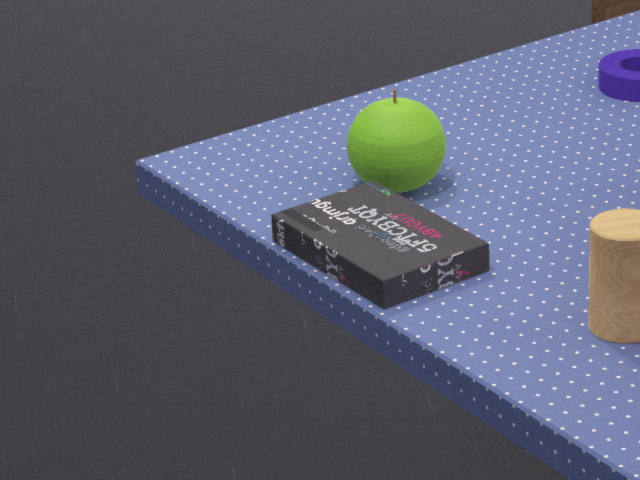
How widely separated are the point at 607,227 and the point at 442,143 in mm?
240

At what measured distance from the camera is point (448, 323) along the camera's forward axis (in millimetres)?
1439

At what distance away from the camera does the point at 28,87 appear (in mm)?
4301

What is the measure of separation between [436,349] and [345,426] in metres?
1.71

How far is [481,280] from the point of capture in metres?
1.49

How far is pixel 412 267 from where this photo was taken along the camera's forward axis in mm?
1465

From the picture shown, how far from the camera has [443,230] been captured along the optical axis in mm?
1512

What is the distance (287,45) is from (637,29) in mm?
2576

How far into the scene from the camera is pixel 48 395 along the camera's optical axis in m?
3.23

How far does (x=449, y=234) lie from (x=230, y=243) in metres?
0.18

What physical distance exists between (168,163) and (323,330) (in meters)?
1.70

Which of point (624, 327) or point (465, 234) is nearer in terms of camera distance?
point (624, 327)

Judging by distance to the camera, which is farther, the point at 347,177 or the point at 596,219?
the point at 347,177

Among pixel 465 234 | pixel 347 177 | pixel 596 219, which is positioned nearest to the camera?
pixel 596 219

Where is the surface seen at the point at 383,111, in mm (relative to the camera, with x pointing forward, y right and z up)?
(1594, 45, 91)

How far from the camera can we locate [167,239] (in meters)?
3.67

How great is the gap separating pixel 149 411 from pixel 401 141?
164.9 cm

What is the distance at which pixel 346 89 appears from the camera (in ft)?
13.85

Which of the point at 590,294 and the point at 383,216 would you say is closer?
the point at 590,294

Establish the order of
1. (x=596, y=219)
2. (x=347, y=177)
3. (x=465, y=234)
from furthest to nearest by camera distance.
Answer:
(x=347, y=177), (x=465, y=234), (x=596, y=219)

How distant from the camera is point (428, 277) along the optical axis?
147.2 cm

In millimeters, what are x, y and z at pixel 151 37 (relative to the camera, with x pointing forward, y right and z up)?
(4515, -339, 408)

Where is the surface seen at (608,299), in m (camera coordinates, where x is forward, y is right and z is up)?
(1.394, 0.179, -0.037)
